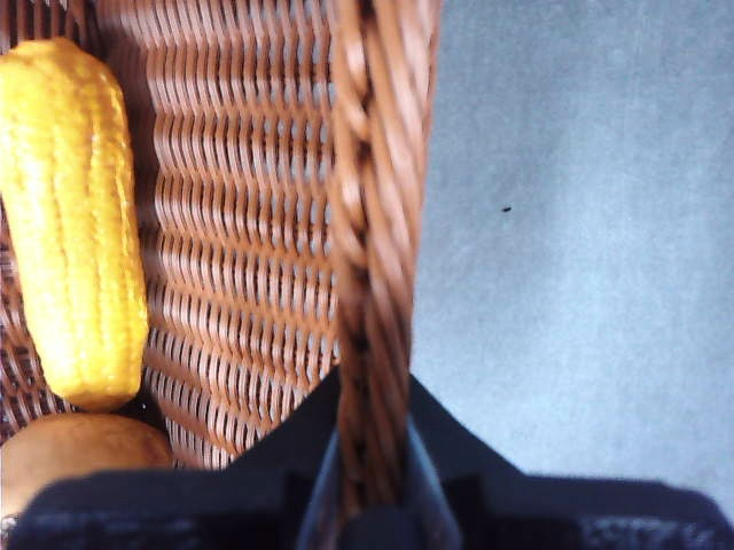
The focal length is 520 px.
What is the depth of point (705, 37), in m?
0.291
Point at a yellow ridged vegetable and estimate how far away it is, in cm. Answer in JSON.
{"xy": [64, 138], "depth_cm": 17.5}
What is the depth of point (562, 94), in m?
0.304
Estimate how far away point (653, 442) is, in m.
0.321
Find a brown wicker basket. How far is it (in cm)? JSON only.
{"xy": [279, 114], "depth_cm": 16.4}
